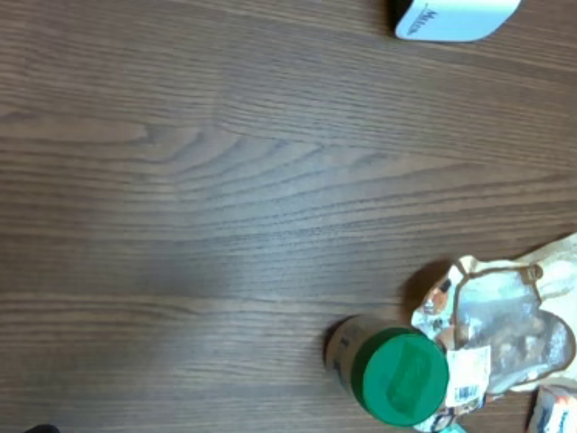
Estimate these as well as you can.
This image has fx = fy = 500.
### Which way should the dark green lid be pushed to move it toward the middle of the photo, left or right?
Left

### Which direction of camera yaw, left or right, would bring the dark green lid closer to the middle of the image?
Right

